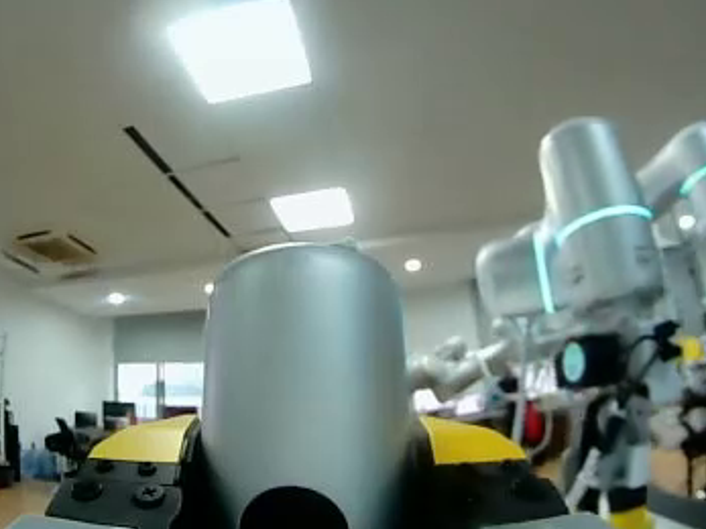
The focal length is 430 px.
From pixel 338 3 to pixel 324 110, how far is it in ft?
2.568

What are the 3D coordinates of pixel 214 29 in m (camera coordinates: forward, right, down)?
(1.668, -0.611, -1.061)

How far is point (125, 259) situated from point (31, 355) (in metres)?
1.906

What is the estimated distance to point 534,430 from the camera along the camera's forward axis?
4090 mm

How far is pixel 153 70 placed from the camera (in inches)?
74.51

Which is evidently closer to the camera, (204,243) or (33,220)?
(33,220)

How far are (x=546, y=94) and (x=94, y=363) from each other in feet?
19.641

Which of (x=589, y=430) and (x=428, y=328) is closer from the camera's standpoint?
(x=589, y=430)

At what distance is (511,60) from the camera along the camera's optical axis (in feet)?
7.029

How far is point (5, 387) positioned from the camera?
141.63 inches

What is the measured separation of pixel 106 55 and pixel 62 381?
14.723 ft

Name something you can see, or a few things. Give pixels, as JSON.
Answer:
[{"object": "probe", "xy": [306, 426]}]

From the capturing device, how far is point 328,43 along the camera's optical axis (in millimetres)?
1948

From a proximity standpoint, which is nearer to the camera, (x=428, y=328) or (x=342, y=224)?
(x=342, y=224)

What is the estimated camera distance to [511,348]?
1607mm

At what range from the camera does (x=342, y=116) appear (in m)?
2.513

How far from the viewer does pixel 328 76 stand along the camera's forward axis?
85.34 inches

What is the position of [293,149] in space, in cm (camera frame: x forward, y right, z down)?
(276.8, -38.6, -76.0)
